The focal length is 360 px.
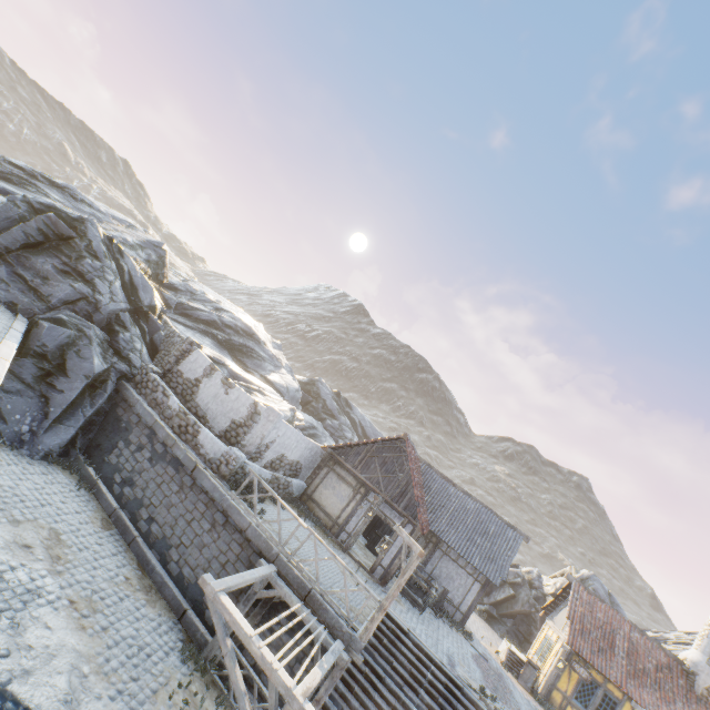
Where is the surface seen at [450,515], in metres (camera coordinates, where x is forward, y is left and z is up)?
(21.06, -5.69, -9.51)

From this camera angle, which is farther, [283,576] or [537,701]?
[537,701]

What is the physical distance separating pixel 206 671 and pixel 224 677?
0.53 meters

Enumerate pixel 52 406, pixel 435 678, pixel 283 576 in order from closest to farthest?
pixel 283 576 < pixel 435 678 < pixel 52 406

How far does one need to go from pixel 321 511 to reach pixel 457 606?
9350 millimetres

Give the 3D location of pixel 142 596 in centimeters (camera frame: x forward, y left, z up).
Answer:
(1077, 644, -732)

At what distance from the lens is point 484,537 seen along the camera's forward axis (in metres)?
20.3

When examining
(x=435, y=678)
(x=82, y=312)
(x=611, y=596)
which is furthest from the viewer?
(x=611, y=596)

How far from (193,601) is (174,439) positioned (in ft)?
18.3

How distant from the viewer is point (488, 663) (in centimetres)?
1675

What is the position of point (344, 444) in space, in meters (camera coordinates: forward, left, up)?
(17.61, 0.52, -4.43)

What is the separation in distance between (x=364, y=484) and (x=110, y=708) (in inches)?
452

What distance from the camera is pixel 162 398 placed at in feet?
50.2

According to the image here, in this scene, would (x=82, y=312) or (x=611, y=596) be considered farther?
(x=611, y=596)

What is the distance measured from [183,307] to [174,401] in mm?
12873

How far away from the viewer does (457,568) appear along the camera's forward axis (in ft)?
64.7

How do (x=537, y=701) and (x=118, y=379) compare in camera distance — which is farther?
(x=537, y=701)

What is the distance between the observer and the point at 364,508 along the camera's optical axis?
672 inches

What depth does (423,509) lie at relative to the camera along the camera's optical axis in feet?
58.1

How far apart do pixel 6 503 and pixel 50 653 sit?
16.0 feet

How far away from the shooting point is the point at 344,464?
1783cm

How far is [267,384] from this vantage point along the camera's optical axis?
27.9m

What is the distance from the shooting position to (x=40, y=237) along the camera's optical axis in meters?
15.2
